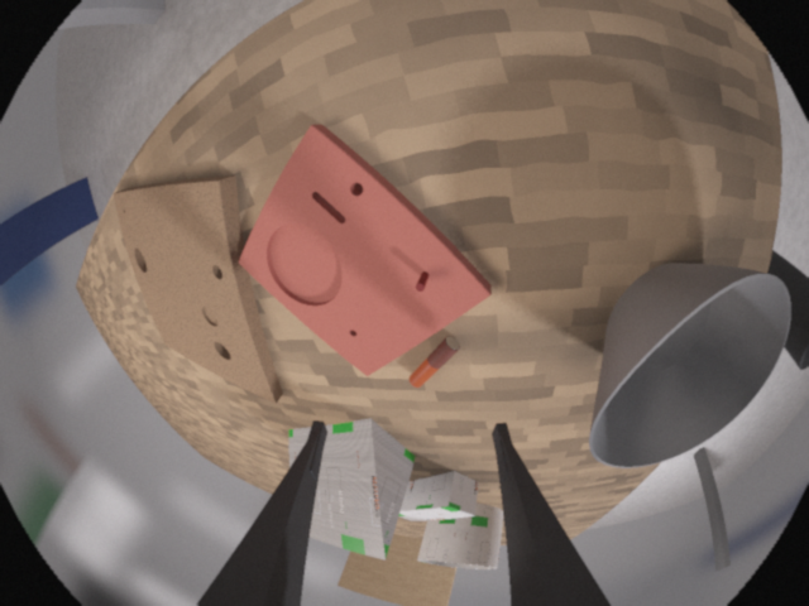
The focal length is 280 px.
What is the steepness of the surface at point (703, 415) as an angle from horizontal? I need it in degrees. 69
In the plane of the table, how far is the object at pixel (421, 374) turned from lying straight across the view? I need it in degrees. 62
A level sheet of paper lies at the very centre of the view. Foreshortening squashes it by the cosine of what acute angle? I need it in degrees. 36
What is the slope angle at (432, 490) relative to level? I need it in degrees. 90
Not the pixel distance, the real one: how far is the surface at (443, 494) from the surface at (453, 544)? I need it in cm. 12.2
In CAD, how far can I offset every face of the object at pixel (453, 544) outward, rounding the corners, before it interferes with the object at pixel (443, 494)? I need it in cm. 4.3
